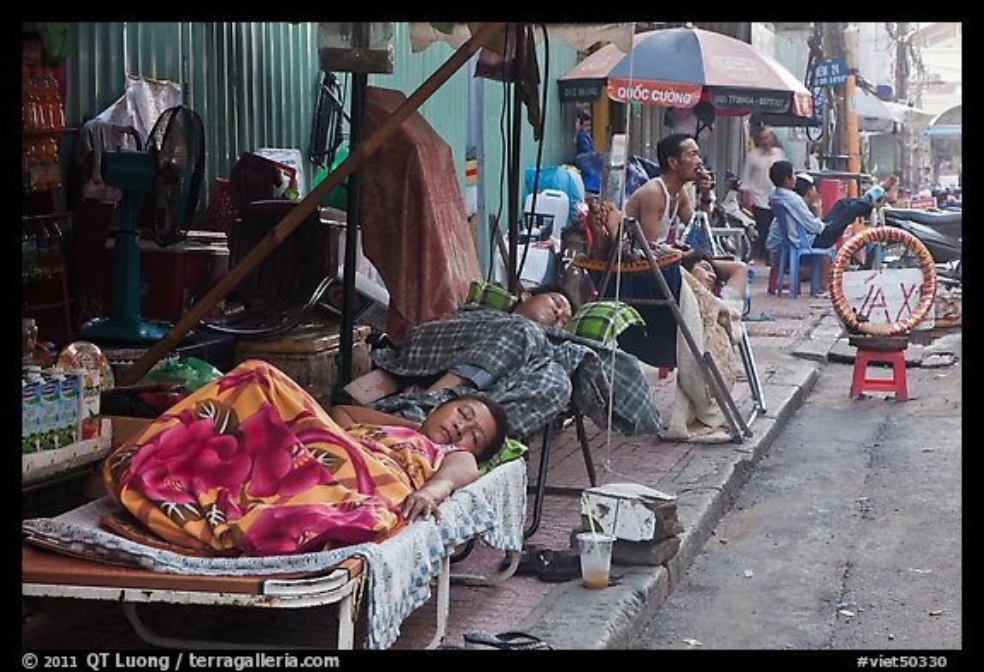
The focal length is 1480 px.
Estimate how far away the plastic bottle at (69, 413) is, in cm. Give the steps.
Edge pixels: (72, 373), (69, 444)
Actual size ≈ 23.3 cm
Apparent size = √((72 - 69)² + (444 - 373)²) = 71 px
Depth = focal length × actual size / apparent size = 1480 × 23.3 / 71 = 485.7 cm
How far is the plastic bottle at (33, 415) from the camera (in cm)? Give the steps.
Edge pixels: (32, 365), (32, 452)
Actual size ≈ 27.5 cm
Apparent size = 452 - 365 = 87 px
Depth = focal length × actual size / apparent size = 1480 × 27.5 / 87 = 467.8 cm
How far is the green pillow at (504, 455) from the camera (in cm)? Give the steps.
Edge pixels: (479, 466), (528, 447)
Actual size ≈ 20.2 cm
Apparent size = √((528 - 479)² + (466 - 447)²) = 53 px
Depth = focal length × actual size / apparent size = 1480 × 20.2 / 53 = 564.1 cm
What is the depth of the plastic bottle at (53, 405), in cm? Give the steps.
Edge pixels: (53, 370), (51, 449)
Actual size ≈ 25.4 cm
Apparent size = √((53 - 51)² + (449 - 370)²) = 79 px
Depth = focal length × actual size / apparent size = 1480 × 25.4 / 79 = 475.8 cm
